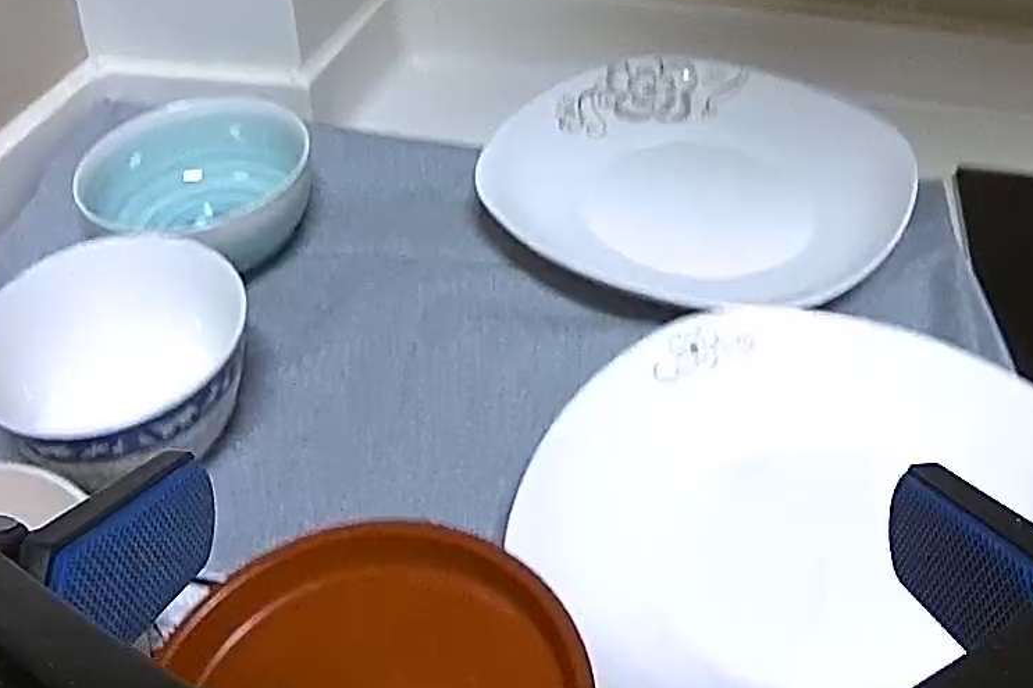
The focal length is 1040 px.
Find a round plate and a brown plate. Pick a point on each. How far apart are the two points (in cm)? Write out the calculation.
Round plate: pixel (668, 177), depth ~ 54.1 cm
Brown plate: pixel (396, 628), depth ~ 30.8 cm
Gap in the image plane ~ 18.6 cm
Depth gap = 54.1 - 30.8 = 23.3 cm
Straight-line distance = sqrt(gap in the image plane**2 + depth gap**2) = sqrt(18.6**2 + 23.3**2) = 29.8 cm
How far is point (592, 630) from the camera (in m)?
0.305
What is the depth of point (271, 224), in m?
0.472
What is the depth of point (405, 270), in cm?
48.9
